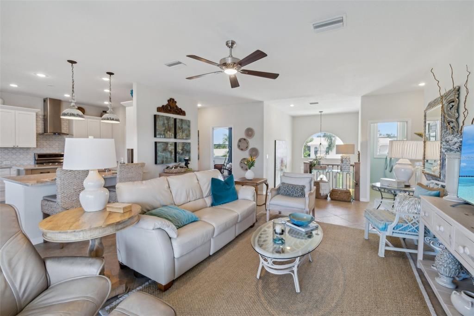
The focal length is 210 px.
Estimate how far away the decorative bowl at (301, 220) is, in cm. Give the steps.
Opposite edges: (288, 216), (314, 219)
True size: about 31.6 cm
Apparent size = sqrt((314 - 288)^2 + (219 - 216)^2) = 26 px
Depth = focal length * true size / apparent size = 210 * 31.6 / 26 = 255.2 cm
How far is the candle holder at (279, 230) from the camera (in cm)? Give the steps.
Opposite edges: (279, 218), (278, 245)
True size: about 28.9 cm
Apparent size = sqrt((279 - 278)^2 + (245 - 218)^2) = 27 px
Depth = focal length * true size / apparent size = 210 * 28.9 / 27 = 224.8 cm
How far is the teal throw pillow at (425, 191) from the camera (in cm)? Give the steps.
Opposite edges: (414, 190), (440, 196)
True size: about 34.7 cm
Apparent size = sqrt((440 - 414)^2 + (196 - 190)^2) = 27 px
Depth = focal length * true size / apparent size = 210 * 34.7 / 27 = 269.9 cm
